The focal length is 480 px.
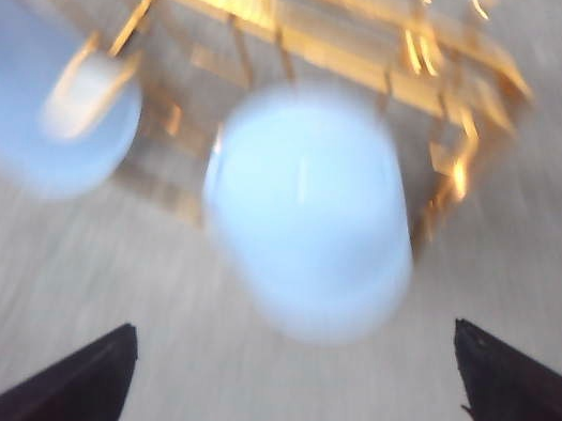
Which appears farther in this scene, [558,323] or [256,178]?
[558,323]

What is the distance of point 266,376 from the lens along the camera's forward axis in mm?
268

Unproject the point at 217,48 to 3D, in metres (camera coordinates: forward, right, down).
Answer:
(0.307, -0.039, -0.101)

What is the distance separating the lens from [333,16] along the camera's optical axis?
300mm

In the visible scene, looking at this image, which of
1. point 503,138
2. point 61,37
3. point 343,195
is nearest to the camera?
point 343,195

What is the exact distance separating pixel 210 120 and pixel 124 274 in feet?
0.35

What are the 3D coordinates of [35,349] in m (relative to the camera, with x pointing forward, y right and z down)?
(0.291, -0.145, 0.083)

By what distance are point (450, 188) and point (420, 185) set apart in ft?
0.05

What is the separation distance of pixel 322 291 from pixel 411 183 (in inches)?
4.88

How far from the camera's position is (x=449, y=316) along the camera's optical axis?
0.849ft

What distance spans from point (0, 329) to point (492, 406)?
292mm

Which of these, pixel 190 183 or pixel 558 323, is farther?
pixel 190 183

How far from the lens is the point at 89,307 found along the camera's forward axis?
0.29 m

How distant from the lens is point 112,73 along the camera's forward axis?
24.7cm

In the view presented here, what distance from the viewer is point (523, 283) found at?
25.6cm

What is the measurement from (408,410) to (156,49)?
262mm

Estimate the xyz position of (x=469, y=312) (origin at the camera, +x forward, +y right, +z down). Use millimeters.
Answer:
(258, 102, 55)

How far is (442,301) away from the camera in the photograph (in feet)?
0.85

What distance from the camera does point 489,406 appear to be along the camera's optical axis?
0.10 meters

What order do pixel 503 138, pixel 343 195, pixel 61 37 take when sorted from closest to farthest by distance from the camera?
pixel 343 195
pixel 61 37
pixel 503 138

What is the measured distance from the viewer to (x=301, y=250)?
0.15 meters

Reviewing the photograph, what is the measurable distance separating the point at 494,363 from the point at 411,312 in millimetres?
167

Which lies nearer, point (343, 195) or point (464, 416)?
point (343, 195)
